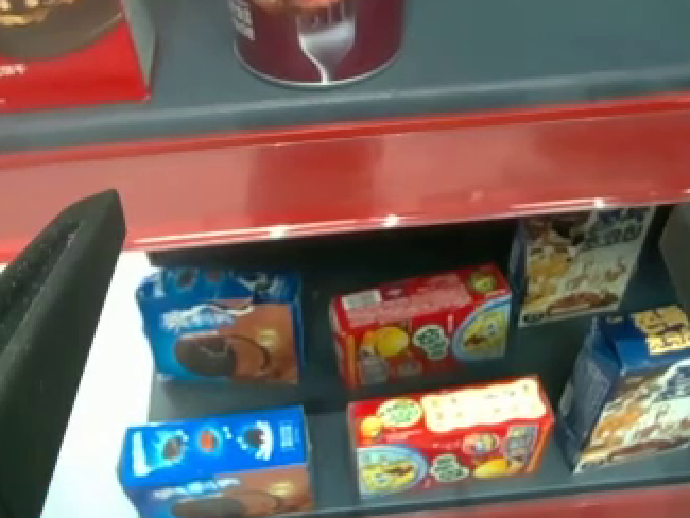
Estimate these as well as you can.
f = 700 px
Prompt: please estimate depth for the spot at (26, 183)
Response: 23.7 cm.

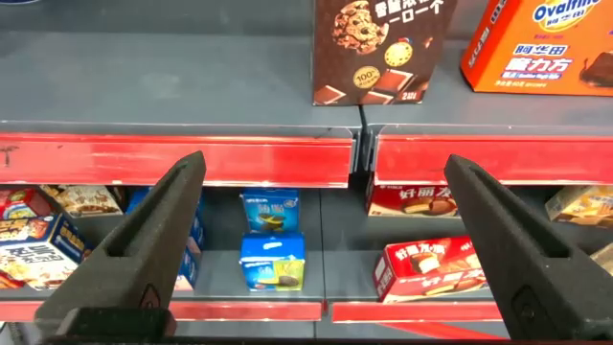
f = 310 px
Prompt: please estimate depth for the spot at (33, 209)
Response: 53.3 cm.

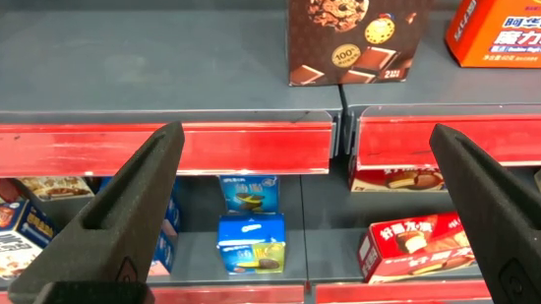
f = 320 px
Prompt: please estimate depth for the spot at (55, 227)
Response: 50.0 cm.

